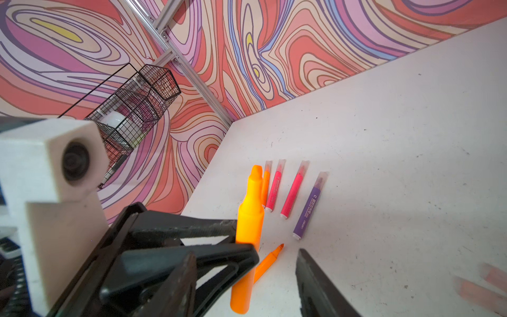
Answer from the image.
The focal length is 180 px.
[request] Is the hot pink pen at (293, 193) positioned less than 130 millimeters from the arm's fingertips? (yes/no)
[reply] No.
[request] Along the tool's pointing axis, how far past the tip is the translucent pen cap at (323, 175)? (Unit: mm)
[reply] 253 millimeters along the approach axis.
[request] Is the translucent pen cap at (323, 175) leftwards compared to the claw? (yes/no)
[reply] No.
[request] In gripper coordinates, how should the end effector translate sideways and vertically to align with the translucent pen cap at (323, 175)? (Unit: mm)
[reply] The alignment correction needed for the translucent pen cap at (323, 175) in the gripper's frame is 159 millimeters right and 106 millimeters down.
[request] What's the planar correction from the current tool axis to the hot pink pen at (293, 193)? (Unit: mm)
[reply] The in-plane displacement from the gripper axis to the hot pink pen at (293, 193) amounts to 101 millimeters right and 144 millimeters down.
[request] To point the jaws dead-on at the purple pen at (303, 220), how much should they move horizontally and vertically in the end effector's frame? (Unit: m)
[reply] In the gripper's own frame, pointing the fingers straight at the purple pen at (303, 220) calls for a shift of 0.107 meters right and 0.156 meters down.
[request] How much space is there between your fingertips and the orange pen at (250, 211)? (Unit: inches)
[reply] About 1.0 inches straight-line.
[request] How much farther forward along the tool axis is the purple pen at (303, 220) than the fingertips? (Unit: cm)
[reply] The purple pen at (303, 220): 18.5 centimeters.
